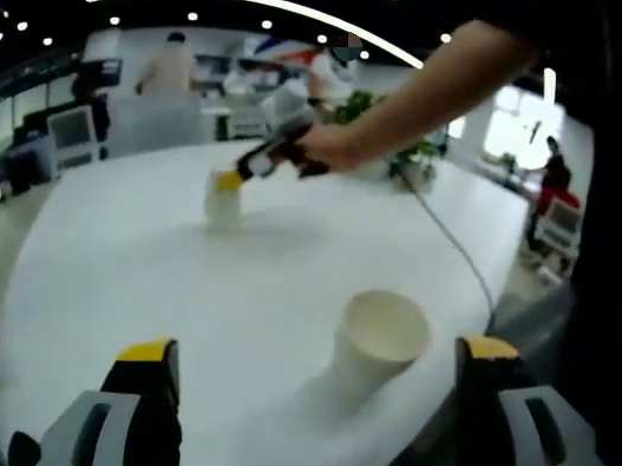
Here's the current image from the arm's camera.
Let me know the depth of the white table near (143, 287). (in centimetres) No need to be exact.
It's about 29 cm away.
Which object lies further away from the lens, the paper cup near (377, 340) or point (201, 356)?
Point (201, 356) is further away.
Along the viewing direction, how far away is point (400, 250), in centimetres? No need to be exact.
I'd say 48 cm.
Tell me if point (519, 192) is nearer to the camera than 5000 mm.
yep
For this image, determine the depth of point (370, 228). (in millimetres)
About 542 mm.
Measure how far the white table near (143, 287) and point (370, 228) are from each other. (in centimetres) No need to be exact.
I get 45 cm.
